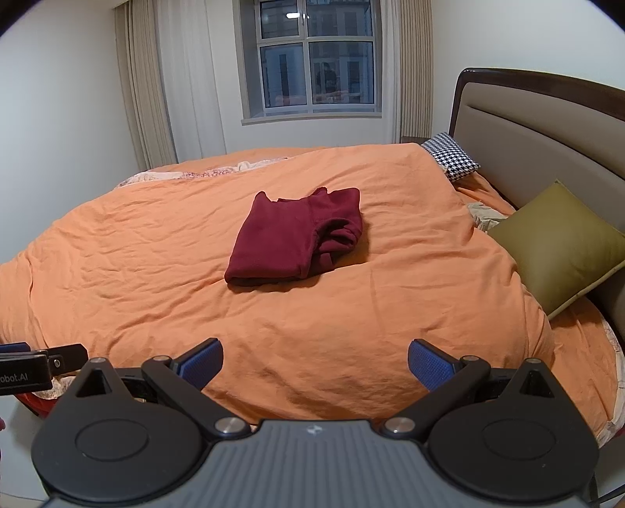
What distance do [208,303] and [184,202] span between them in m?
0.541

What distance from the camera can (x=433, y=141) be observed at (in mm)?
1255

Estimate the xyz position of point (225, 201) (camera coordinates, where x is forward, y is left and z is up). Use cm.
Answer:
(87.0, 28.0, 22.8)

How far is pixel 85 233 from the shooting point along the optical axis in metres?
0.820

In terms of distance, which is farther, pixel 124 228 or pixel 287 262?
pixel 124 228

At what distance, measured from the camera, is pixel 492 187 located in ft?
3.872

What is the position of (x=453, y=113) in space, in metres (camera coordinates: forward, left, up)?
(1.514, -0.901, 1.037)

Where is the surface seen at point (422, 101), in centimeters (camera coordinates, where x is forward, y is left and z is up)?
(236.4, -107.2, 170.2)

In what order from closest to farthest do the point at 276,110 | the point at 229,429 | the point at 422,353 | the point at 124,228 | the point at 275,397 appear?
the point at 229,429 < the point at 422,353 < the point at 275,397 < the point at 124,228 < the point at 276,110

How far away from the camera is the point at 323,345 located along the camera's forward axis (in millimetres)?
408

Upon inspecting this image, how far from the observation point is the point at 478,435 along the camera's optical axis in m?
0.048

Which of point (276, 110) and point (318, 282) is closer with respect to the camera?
point (318, 282)

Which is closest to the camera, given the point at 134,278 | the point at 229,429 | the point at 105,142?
the point at 229,429

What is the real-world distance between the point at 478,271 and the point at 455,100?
159.0 cm

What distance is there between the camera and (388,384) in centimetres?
37.5

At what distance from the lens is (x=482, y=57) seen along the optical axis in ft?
4.062

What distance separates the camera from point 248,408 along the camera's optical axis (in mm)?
382

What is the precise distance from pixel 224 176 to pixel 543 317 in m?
1.080

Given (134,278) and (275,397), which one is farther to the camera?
(134,278)

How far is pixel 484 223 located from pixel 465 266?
0.393 meters

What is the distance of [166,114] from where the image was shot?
8.314 ft

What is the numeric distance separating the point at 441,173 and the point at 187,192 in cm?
86.4

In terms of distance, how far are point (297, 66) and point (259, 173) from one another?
2927 millimetres
